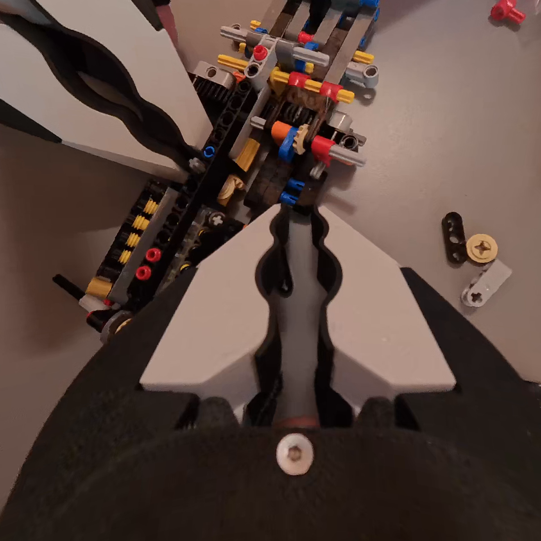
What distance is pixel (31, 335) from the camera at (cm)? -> approximately 18 centimeters
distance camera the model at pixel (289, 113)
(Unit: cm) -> approximately 13 centimeters
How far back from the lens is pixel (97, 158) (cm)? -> approximately 18 centimeters
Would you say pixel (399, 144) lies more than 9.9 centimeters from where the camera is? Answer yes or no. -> yes
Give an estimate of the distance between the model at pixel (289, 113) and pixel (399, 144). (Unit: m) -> approximately 0.06 meters
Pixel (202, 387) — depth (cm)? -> approximately 7 centimeters
